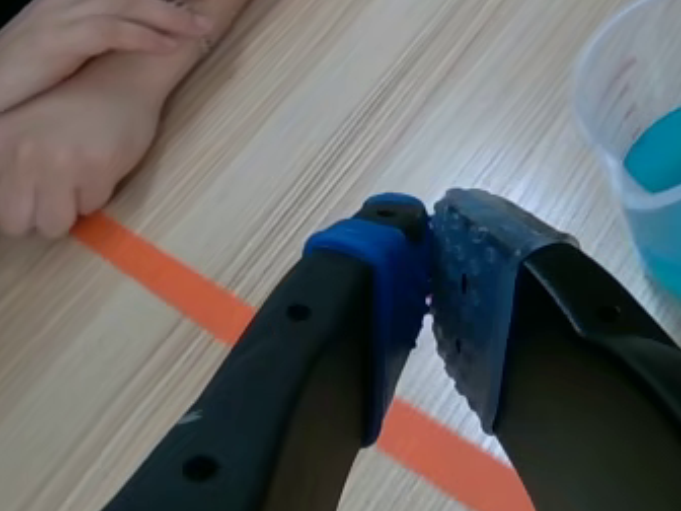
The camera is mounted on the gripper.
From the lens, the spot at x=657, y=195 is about 21.9 centimeters away.
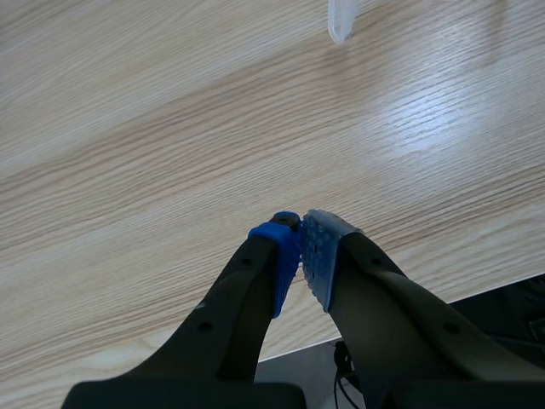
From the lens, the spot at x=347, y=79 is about 22.7 centimeters away.
